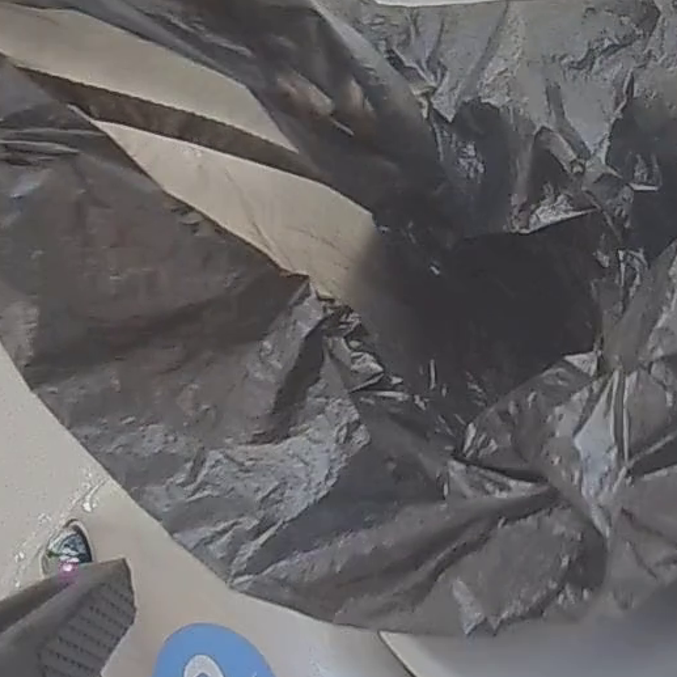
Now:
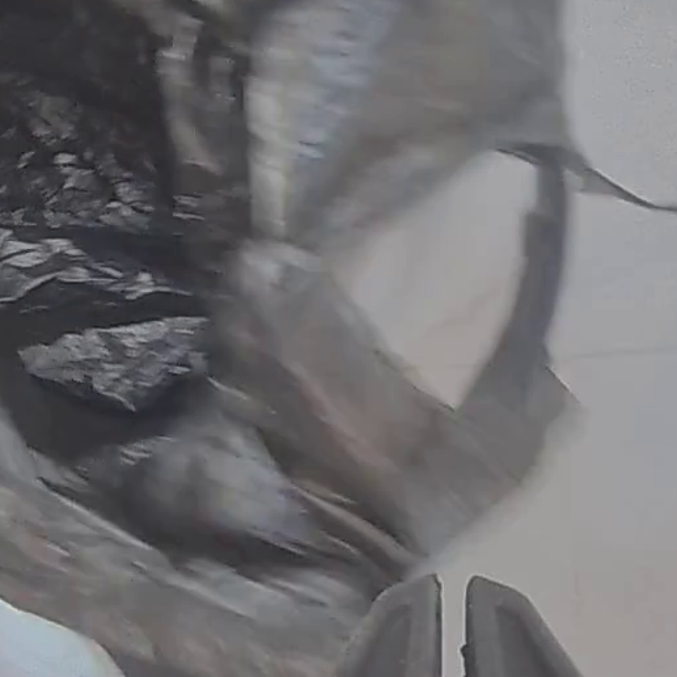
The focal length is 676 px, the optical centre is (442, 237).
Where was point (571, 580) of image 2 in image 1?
out of view
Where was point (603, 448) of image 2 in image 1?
out of view
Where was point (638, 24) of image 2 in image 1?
out of view
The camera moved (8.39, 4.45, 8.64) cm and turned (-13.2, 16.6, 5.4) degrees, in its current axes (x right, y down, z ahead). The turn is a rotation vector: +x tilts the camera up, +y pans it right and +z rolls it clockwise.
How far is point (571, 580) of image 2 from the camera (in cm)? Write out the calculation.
In image 1: out of view, so can't triangulate
Depth by eye ≈ 34.5 cm
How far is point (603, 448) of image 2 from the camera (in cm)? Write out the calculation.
In image 1: out of view, so can't triangulate
Depth by eye ≈ 33.4 cm
